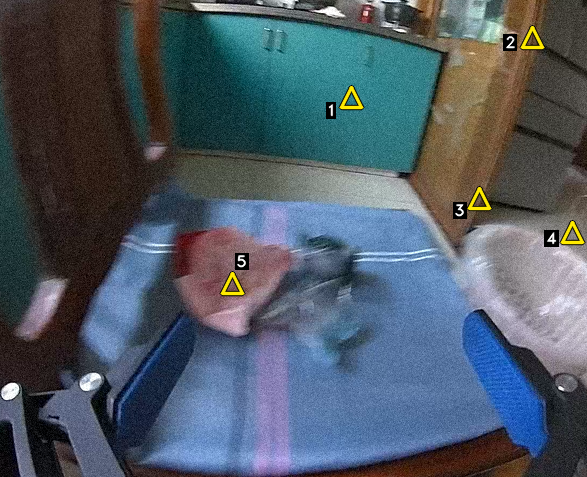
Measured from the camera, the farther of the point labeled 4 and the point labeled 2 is the point labeled 4.
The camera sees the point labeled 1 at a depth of 1.493 metres.
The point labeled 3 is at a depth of 1.133 metres.
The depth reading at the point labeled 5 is 0.314 metres.
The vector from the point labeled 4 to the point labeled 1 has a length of 1.663 metres.
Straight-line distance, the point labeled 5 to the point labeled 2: 1.204 metres.
